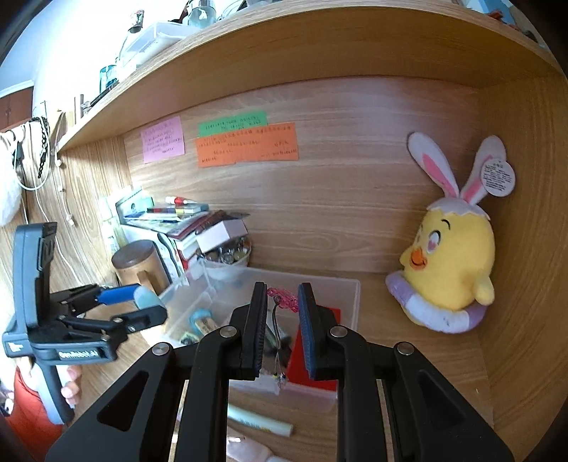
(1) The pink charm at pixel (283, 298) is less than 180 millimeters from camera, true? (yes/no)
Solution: yes
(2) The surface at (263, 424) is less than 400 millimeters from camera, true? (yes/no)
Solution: yes
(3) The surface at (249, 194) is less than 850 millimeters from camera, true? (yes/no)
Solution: yes
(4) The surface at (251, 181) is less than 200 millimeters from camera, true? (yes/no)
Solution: no
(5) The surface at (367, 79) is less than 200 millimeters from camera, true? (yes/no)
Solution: no
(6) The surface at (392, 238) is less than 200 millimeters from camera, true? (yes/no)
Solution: no
